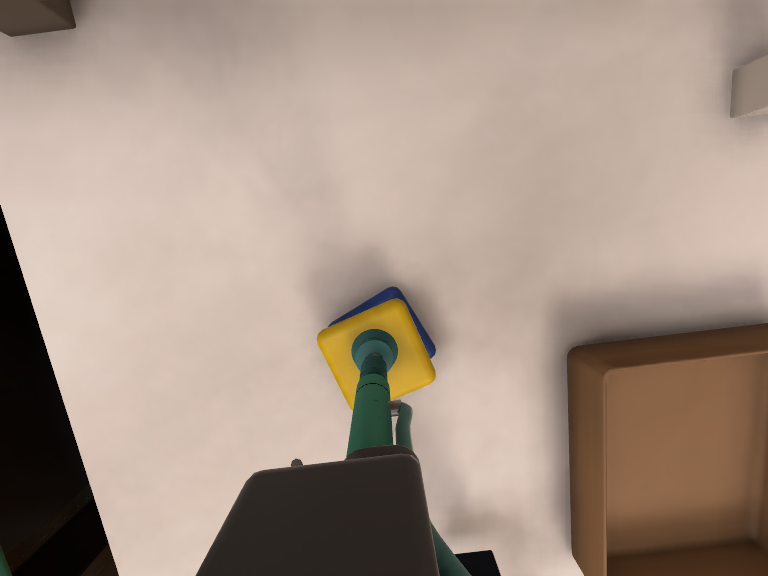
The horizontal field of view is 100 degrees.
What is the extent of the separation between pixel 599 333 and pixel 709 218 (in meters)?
0.125

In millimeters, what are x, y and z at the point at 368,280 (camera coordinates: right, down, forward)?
(-13, -6, 267)

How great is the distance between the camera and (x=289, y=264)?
0.264 m

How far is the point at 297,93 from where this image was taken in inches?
9.54

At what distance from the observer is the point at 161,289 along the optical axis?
267 millimetres

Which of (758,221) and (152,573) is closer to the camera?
(758,221)

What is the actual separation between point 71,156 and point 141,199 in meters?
0.059

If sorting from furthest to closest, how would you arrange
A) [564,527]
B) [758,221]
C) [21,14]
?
[564,527], [758,221], [21,14]

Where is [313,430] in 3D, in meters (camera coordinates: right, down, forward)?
(-0.063, 0.128, 0.290)

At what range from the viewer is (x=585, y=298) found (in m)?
0.272

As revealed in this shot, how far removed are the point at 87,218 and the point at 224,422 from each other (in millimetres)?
201

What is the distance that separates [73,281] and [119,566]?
279mm

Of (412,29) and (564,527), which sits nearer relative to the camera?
(412,29)

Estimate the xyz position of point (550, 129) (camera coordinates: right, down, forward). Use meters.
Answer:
(0.128, -0.122, 0.249)

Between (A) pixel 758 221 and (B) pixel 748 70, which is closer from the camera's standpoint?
(B) pixel 748 70

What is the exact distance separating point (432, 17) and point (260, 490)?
298mm

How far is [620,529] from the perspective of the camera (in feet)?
1.014

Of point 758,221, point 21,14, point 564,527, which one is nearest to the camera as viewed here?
point 21,14

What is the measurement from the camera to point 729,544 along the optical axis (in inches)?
12.13

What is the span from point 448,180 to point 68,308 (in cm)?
32.9

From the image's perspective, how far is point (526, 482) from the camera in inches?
11.90

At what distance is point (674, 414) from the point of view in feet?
0.947

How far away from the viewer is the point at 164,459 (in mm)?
294
